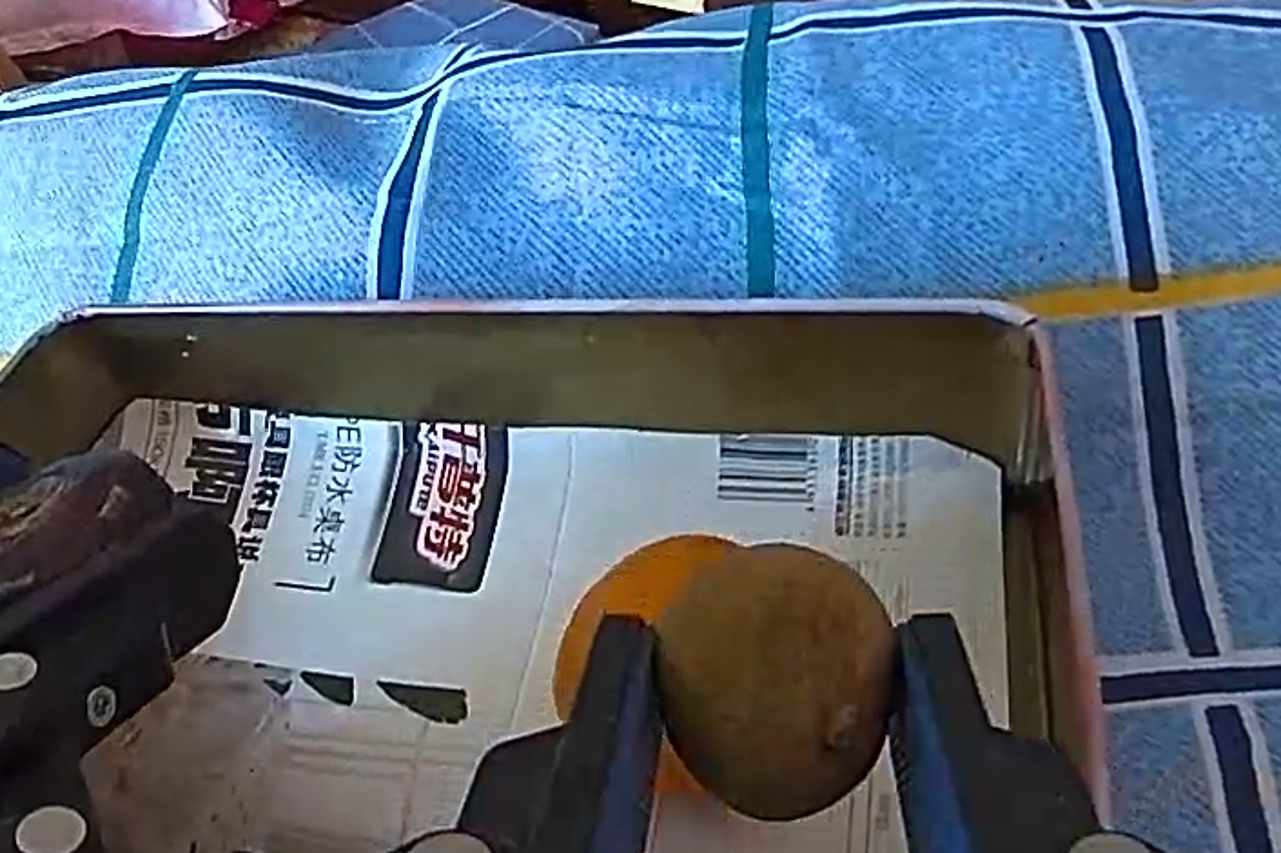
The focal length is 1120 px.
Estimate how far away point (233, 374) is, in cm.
21.2
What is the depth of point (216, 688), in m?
0.182
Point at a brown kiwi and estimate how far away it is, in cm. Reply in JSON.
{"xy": [775, 645], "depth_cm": 10.9}
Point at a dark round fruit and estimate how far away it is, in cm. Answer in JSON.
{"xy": [71, 514], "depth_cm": 12.1}
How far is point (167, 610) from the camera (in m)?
0.126
